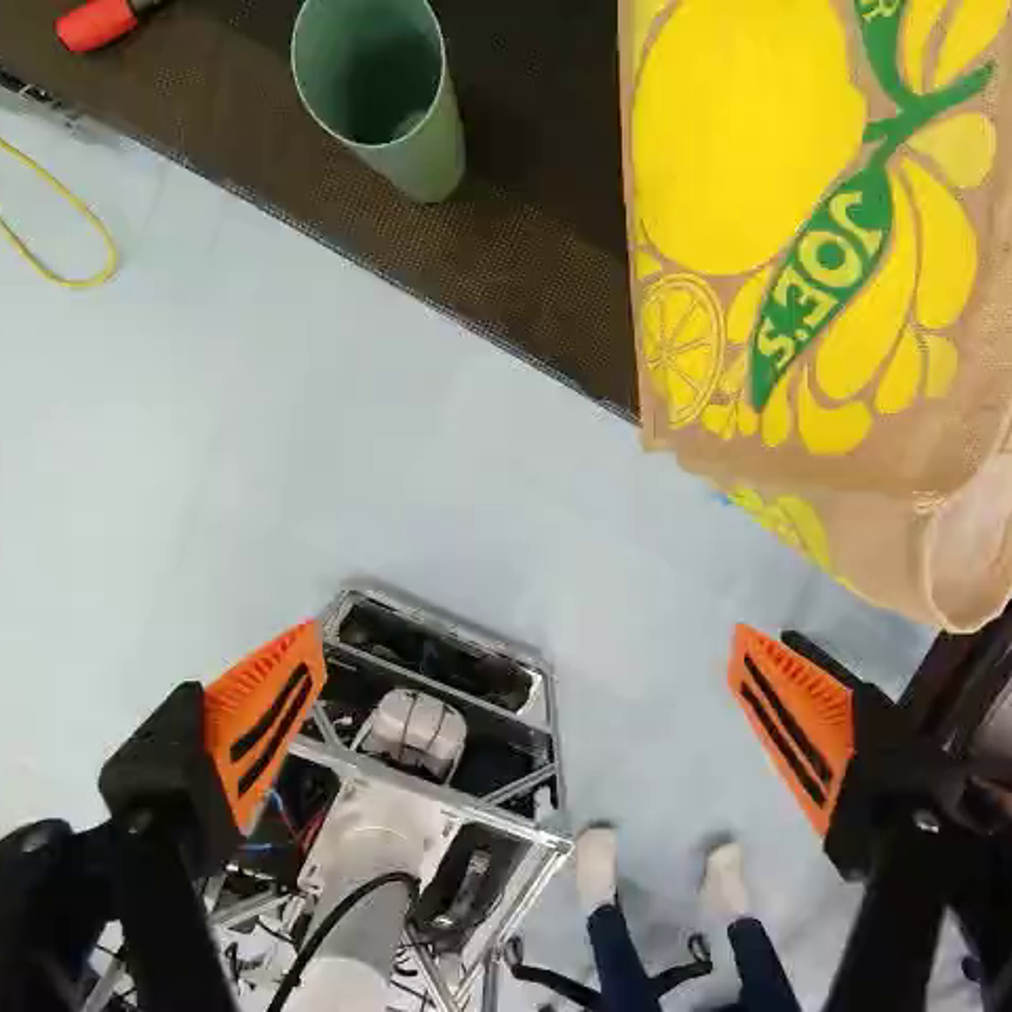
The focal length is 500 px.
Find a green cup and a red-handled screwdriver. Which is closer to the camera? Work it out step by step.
Green cup: pixel (370, 57), depth: about 33.0 cm
Red-handled screwdriver: pixel (98, 30), depth: about 38.4 cm
Compare the depths: 33.0 < 38.4
Closer: green cup
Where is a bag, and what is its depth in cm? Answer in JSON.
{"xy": [852, 169], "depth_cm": 27.0}
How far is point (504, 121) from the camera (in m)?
0.42
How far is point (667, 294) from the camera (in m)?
0.40
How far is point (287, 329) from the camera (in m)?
1.06
